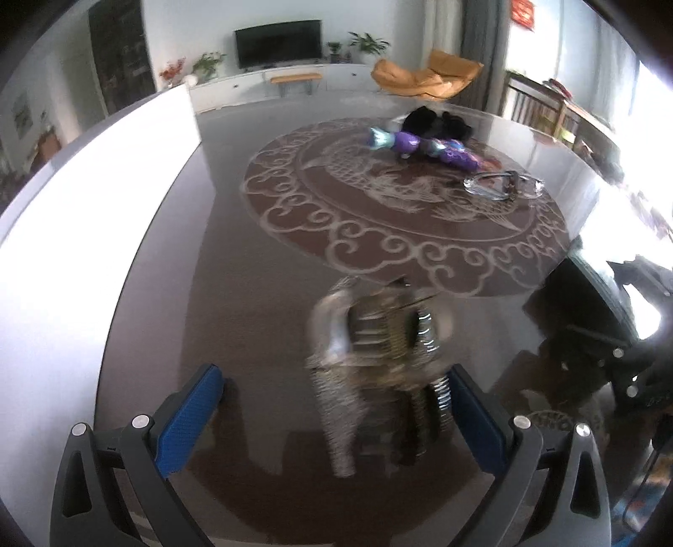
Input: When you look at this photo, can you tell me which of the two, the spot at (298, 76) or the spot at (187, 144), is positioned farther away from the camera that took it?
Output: the spot at (298, 76)
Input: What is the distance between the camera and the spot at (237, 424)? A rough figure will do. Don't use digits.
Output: four inches
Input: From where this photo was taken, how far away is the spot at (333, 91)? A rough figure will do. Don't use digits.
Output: eighty-three inches
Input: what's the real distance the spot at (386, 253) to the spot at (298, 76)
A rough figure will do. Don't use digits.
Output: one hundred four inches
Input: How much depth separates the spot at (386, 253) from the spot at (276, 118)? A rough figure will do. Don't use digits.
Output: seven inches
